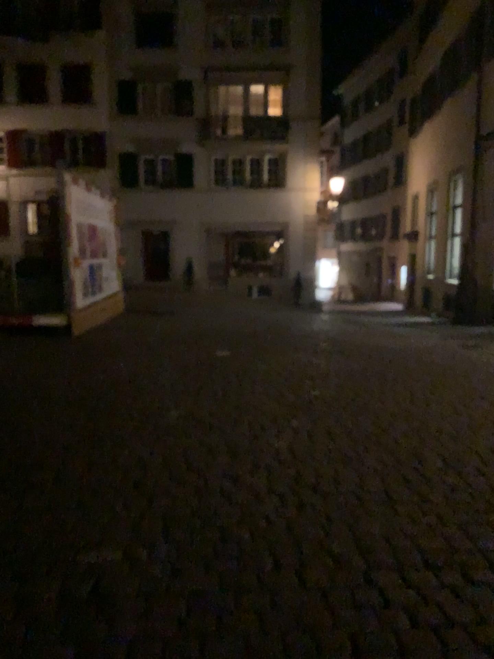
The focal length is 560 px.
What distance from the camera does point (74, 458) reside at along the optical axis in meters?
3.61

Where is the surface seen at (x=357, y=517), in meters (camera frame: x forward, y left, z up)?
(2.93, -0.59, -1.03)

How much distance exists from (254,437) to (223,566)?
1712mm

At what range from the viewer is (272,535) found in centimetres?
272

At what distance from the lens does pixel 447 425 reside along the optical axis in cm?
448

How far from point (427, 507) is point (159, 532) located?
146 centimetres

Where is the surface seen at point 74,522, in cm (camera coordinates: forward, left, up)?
(279, 86, -100)

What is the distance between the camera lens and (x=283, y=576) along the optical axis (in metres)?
2.38

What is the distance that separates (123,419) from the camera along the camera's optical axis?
4430mm

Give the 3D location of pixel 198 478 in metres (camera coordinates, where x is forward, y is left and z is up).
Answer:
(3.36, 0.29, -0.95)

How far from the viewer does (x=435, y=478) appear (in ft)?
11.3

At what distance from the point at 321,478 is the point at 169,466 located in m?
0.96

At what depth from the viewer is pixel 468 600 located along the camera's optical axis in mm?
2258

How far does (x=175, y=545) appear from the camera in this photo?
2.62m

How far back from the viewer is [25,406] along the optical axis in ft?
15.1
